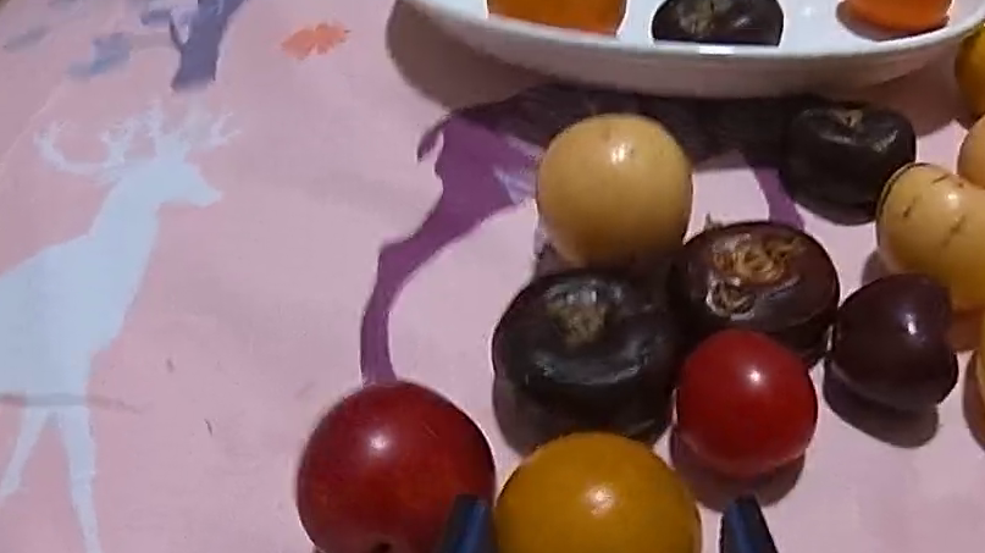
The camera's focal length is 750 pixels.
### If the orange at pixel (x=593, y=519) shifted slightly right in the frame, would the horizontal distance between the orange at pixel (x=593, y=519) and the red tomato at pixel (x=742, y=403) shrink?
A. yes
B. no
A

### Which side of the dark fruit at pixel (x=587, y=348) would I tap, right or left as seen in the image, to move it farther from the red tomato at pixel (x=742, y=403)?
A. right
B. left
A

